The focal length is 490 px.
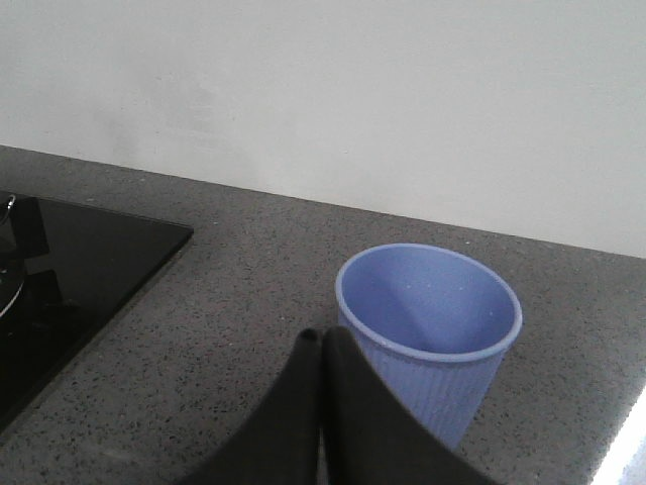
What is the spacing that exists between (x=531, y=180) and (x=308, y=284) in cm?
22.7

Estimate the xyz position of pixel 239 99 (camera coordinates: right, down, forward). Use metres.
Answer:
(-0.086, -0.131, 0.490)

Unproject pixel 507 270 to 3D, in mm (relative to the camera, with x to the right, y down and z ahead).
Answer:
(157, 33, 433)

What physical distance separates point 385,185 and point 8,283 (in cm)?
33.0

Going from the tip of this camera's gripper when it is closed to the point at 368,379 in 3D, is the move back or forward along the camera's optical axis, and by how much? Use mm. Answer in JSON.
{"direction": "back", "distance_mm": 28}

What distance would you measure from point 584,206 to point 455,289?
0.272 metres

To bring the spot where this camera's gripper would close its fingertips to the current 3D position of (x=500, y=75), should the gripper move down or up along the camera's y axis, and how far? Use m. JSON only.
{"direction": "up", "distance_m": 0.163}

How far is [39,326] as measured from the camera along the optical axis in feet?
1.095

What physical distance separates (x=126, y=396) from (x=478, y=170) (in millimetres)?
346

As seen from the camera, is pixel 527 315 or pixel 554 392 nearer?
pixel 554 392

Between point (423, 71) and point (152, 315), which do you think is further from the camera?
point (423, 71)

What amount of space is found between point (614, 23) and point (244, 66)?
31.2cm

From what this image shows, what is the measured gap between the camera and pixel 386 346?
0.192 metres

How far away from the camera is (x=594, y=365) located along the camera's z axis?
344 mm

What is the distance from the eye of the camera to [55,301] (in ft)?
1.172

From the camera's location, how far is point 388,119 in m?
0.463

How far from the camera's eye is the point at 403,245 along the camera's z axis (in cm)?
25.7

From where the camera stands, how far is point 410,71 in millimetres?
438

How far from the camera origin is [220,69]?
48.0cm

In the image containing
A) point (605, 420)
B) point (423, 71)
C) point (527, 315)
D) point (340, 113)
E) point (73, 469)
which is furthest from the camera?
point (340, 113)

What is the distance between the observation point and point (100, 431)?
0.277 meters

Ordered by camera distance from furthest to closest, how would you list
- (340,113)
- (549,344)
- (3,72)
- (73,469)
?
(3,72) → (340,113) → (549,344) → (73,469)

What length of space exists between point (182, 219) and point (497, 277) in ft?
1.079

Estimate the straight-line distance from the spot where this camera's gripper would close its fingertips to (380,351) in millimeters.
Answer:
82

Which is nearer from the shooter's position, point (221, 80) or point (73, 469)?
point (73, 469)

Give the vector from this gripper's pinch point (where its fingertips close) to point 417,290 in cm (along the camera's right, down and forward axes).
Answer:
(4.6, -0.2, 14.0)

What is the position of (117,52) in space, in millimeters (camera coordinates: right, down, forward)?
(-208, -179, 497)
